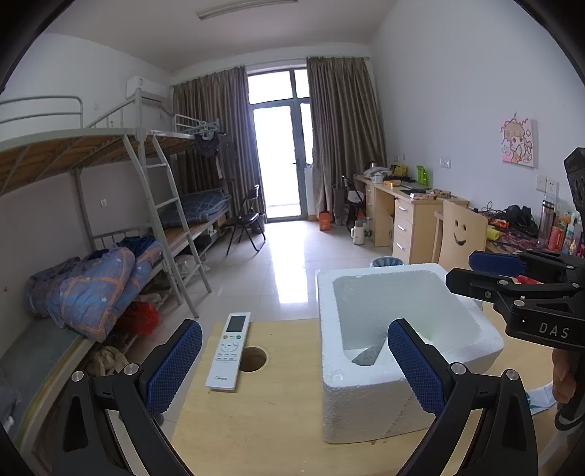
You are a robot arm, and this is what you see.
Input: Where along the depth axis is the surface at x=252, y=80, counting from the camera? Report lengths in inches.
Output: 110.2 in.
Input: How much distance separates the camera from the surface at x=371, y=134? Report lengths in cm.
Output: 294.3 cm.
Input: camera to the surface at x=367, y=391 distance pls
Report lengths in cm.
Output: 13.8 cm.
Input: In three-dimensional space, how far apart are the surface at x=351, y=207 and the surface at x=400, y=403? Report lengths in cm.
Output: 295.5 cm.
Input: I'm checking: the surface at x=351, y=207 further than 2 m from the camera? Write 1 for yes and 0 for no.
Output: 1
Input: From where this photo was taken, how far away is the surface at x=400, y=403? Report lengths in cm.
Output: 14.9 cm.
